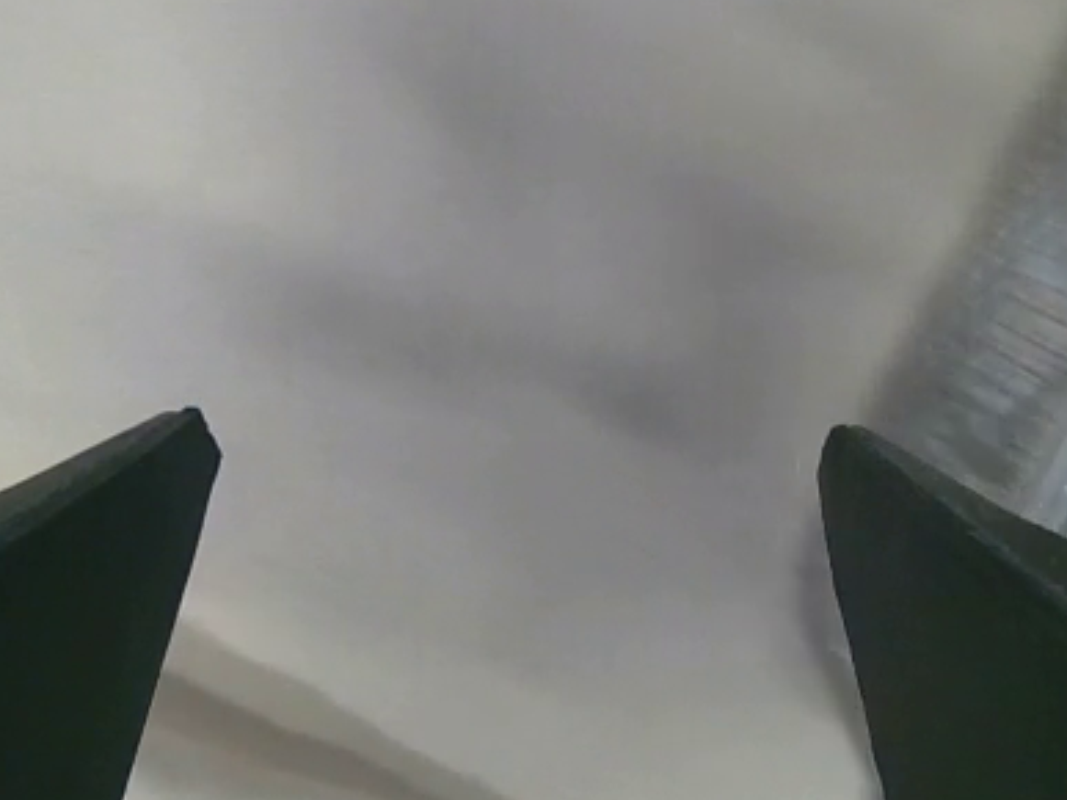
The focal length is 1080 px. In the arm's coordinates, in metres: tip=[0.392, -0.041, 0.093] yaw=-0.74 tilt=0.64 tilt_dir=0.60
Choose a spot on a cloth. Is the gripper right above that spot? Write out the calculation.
Cloth: at (481, 73)
Spot straight below the gripper: (463, 304)
Offset right in the image ≈ 0.004 m
Offset up in the image ≈ 0.047 m
Image right, in the arm's axes = (cos(yaw), sin(yaw)) = (cos(-0.74), sin(-0.74)) = (0.738, -0.674)
Image up, in the arm's axes = (-sin(yaw), cos(yaw)) = (0.674, 0.738)
Move = offset right × image right + offset up × image up = 0.004 × (0.738, -0.674) + 0.047 × (0.674, 0.738) = (0.035, 0.032) m
Target = tip + move = (0.392, -0.041) + (0.035, 0.032) = (0.427, -0.009) m
Distance to move = √(0.035² + 0.032²) = 0.047 m
Lined up (within 0.02 m)? 0.047 ≥ 0.02, so no
